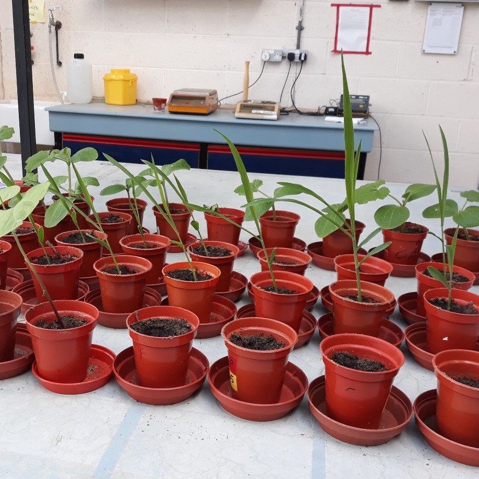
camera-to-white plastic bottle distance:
3.81 m.
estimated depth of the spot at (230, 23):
3.64 m.
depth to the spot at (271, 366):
1.03 m.
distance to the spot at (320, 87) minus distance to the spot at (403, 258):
2.06 m.
